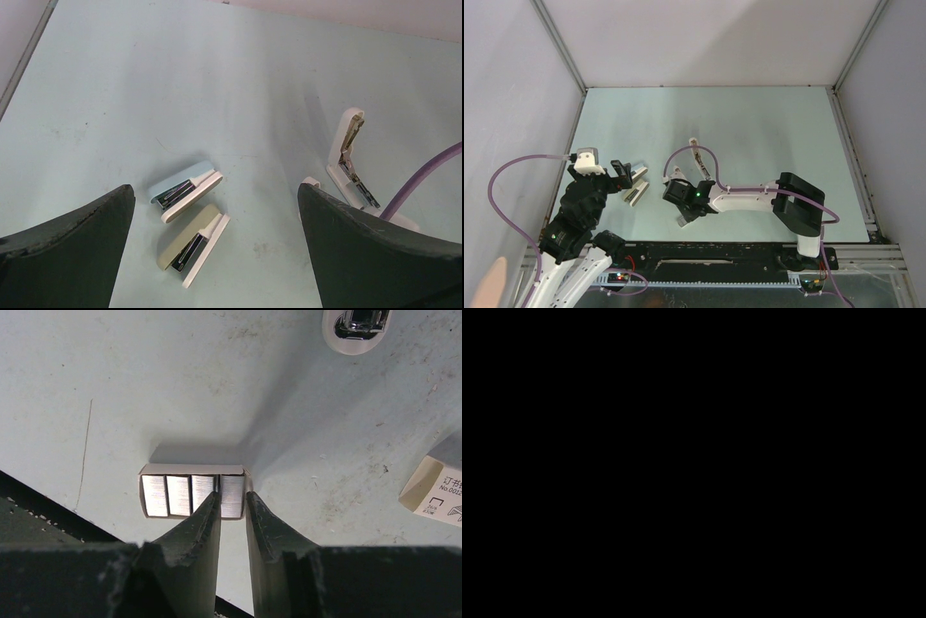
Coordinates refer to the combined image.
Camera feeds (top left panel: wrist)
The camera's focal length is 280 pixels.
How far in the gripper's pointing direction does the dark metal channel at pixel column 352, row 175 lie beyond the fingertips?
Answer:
6.6 inches
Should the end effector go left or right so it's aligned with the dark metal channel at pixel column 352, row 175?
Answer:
Right
